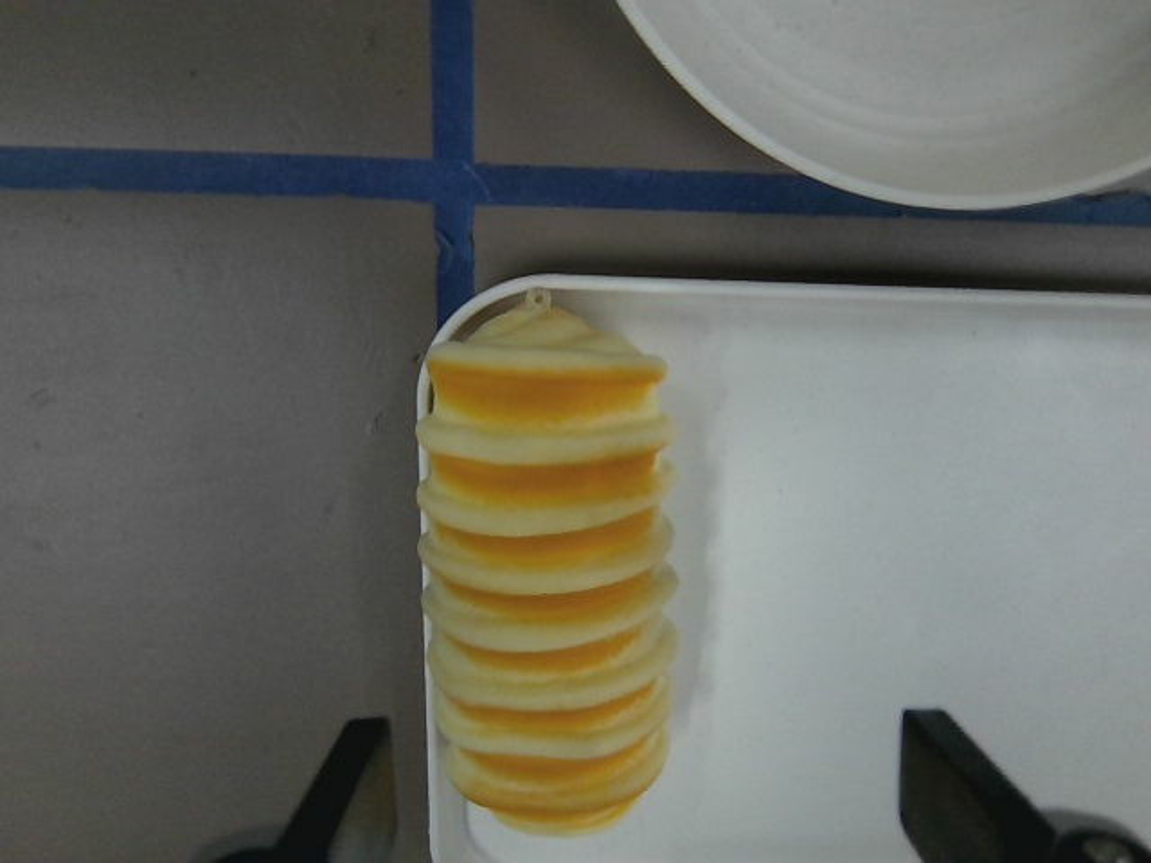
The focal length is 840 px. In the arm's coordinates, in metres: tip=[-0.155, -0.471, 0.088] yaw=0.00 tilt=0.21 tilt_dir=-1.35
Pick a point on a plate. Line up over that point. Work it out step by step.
Plate: at (928, 103)
Where the gripper would land: (617, 604)
Error right in the picture ≈ 0.078 m
Error up in the picture ≈ 0.116 m
Picture right, in the arm's axes = (cos(yaw), sin(yaw)) = (cos(0.00), sin(0.00)) = (1.000, 0.000)
Picture up, in the arm's axes = (-sin(yaw), cos(yaw)) = (0.000, 1.000)
Move = error right * picture right + error up * picture up = 0.078 * (1.000, 0.000) + 0.116 * (0.000, 1.000) = (0.078, 0.116) m
Goal = tip + move = (-0.155, -0.471) + (0.078, 0.116) = (-0.077, -0.355) m
Distance to move = sqrt(0.078^2 + 0.116^2) = 0.140 m
Lined up before moving (within 0.02 m)? 0.140 >= 0.02, so no
